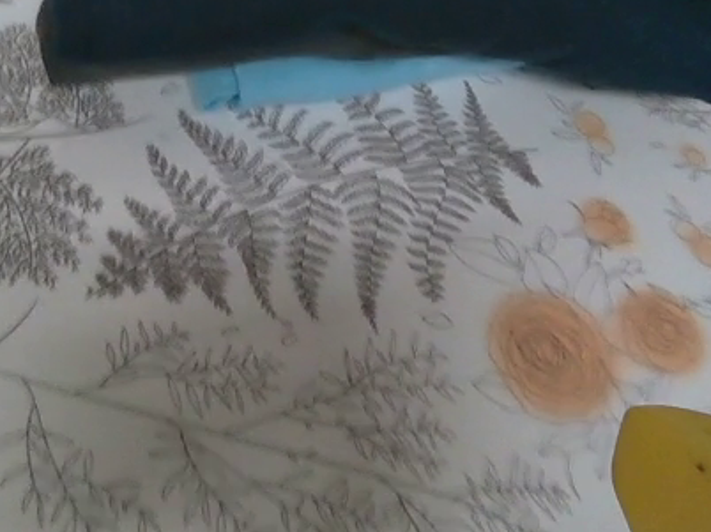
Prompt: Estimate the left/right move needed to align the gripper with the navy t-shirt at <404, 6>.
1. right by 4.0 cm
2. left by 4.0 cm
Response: 1. right by 4.0 cm

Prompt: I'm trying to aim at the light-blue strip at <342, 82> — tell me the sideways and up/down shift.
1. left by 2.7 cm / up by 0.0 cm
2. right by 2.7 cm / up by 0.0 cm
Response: 2. right by 2.7 cm / up by 0.0 cm

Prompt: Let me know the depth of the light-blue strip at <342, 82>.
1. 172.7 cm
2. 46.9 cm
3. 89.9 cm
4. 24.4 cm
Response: 4. 24.4 cm

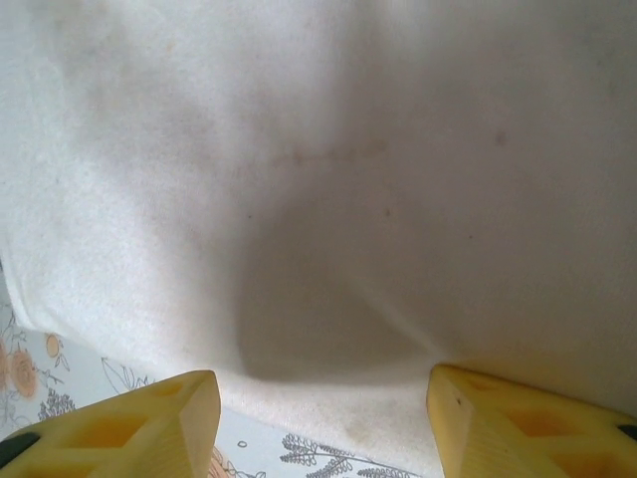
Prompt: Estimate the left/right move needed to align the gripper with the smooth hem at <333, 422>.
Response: Right by 0.3 cm.

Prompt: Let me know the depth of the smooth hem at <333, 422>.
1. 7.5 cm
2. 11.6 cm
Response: 2. 11.6 cm

